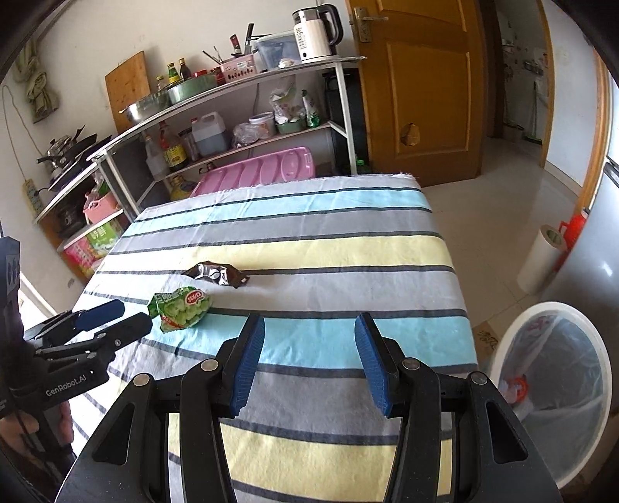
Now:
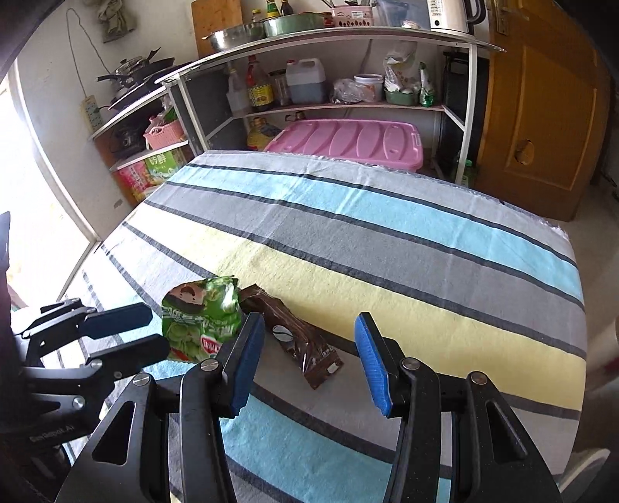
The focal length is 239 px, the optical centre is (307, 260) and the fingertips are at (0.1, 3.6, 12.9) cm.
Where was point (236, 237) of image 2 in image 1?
[181, 248]
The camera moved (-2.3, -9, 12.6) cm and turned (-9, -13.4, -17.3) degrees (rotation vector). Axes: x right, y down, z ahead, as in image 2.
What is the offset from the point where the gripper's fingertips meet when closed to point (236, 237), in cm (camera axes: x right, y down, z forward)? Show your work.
Same point in image 1: (181, 248)
Lens distortion: too large to triangulate
Depth ≈ 21.7 cm
Right of the camera ≈ -6.7 cm
Down from the camera ≈ -2.1 cm
From the fingertips = (right, down, depth) - fingertips = (-6.7, -2.1, 21.7) - (0.1, 3.6, 12.9) = (-6.8, -5.7, 8.8) cm
Between the fingers? no
